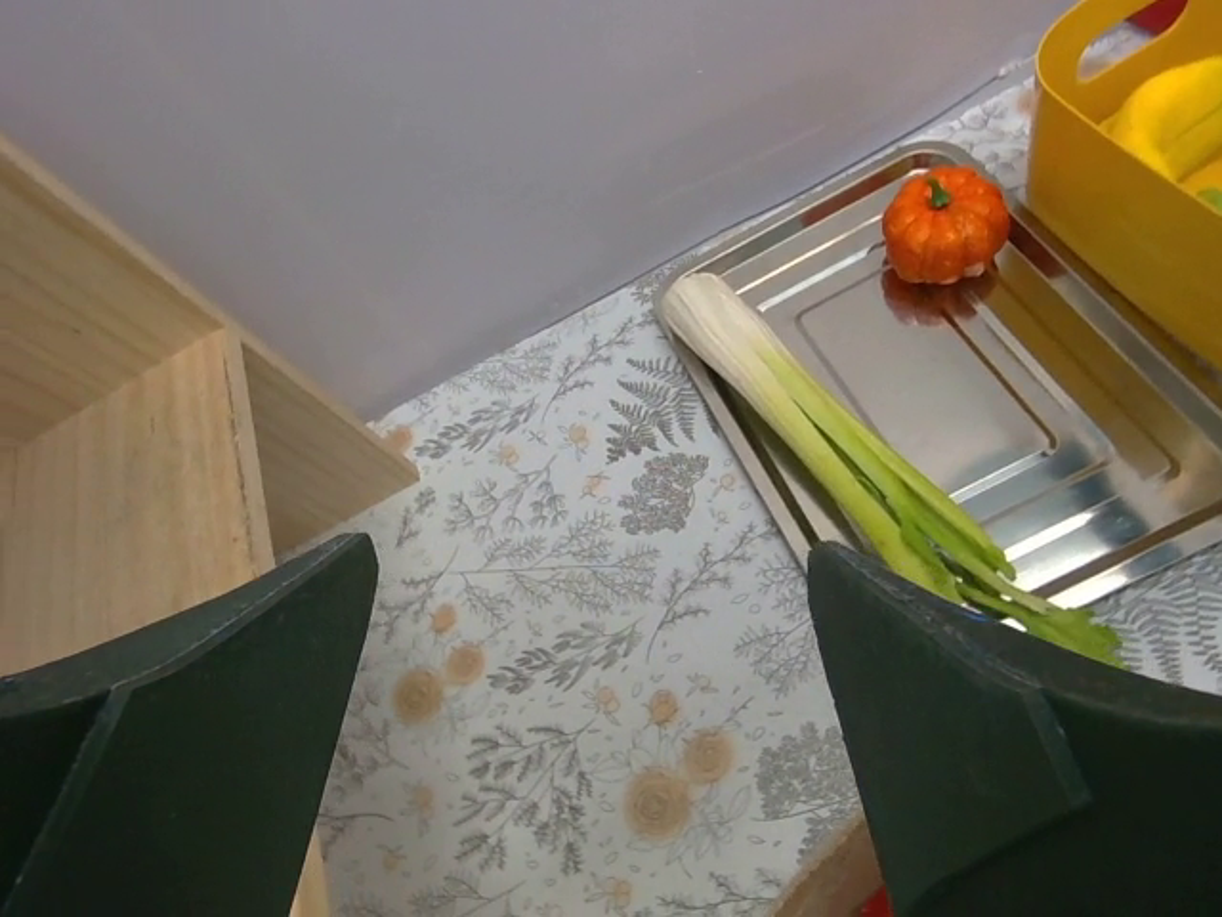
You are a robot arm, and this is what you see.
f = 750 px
Question: the depth at the pumpkin seen at 948,218? A rough figure will do. Tell me briefly.
Answer: Around 49 centimetres.

Question: Tell me the distance between the camera and the leek seen at 909,520. A rough figure will do. Tell me briefly.
Answer: The leek seen at 909,520 sits about 44 centimetres away.

Question: How far should the jaws open to grab the pumpkin seen at 948,218? A rough figure will do. Tell me briefly.
Answer: 8 centimetres

Question: how far away is the leek seen at 909,520 from the yellow tub seen at 1138,228
A rough figure will do. Tell me briefly.
Answer: Close to 21 centimetres.

